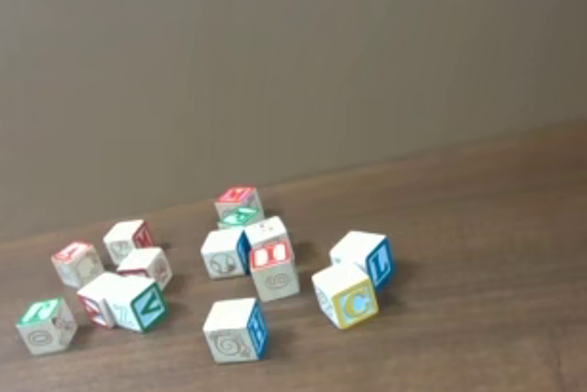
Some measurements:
1. Before I do anything, I need to know how wide the pale cube @ [236, 326] is. Answer in centimeters. Return JSON.
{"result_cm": 3.9}
2. How far apart are the green-faced cube @ [44, 324] and the red-faced cube @ [274, 274] in real space, point to point (centimeters)? Return JSON.
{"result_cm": 18.0}
